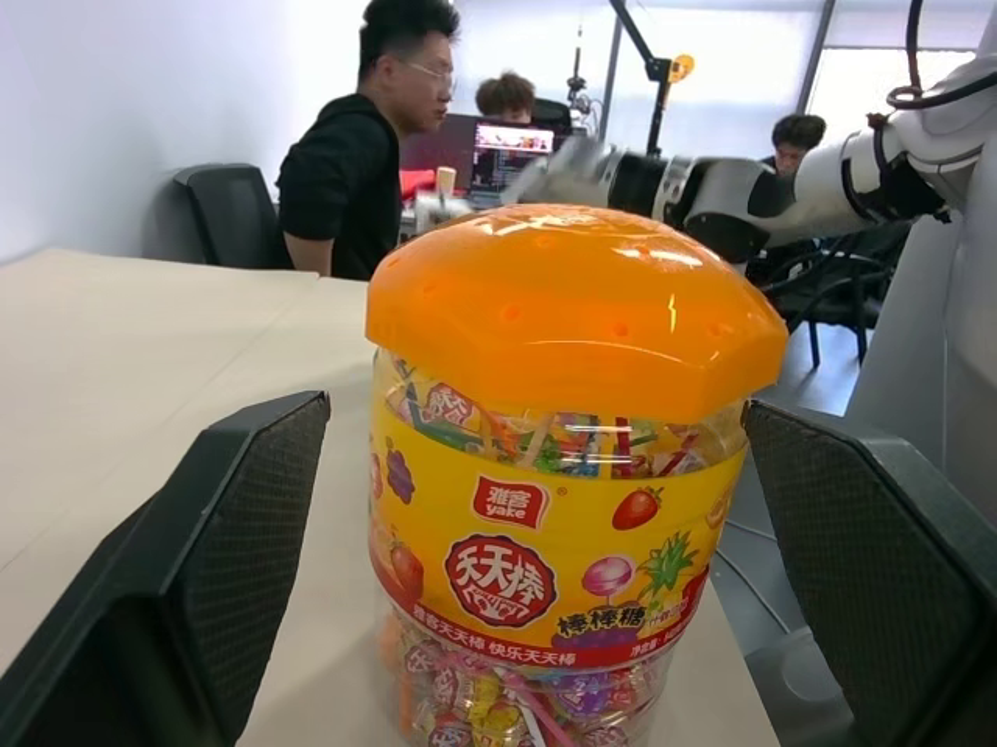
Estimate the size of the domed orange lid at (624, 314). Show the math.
True span ≈ 12.2 cm
Endpoints: (369, 293), (785, 328)
Span in pixels = √((785 − 369)² + (328 − 293)²) = 417 px
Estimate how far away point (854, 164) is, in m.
0.394
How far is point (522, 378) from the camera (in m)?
0.155
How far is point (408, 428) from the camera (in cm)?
17.9
